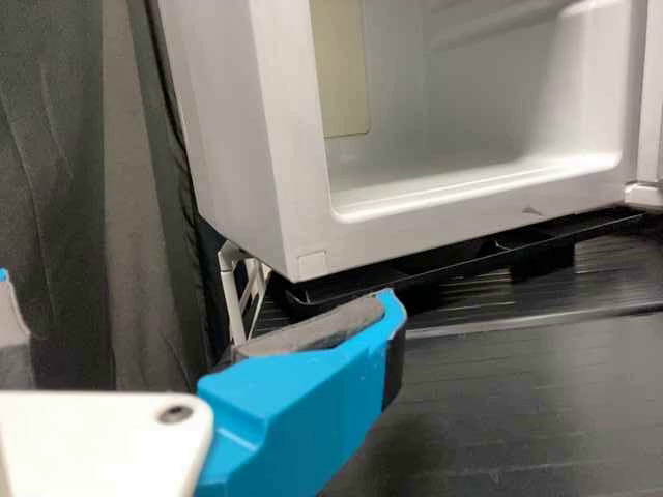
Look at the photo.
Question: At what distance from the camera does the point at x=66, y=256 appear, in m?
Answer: 0.670

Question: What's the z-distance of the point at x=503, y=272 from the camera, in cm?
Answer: 37.5

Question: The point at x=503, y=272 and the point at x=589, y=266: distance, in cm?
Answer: 6.6

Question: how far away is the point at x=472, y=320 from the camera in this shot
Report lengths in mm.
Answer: 303

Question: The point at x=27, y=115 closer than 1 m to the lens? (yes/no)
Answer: yes

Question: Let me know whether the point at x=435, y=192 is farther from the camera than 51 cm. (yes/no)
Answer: no

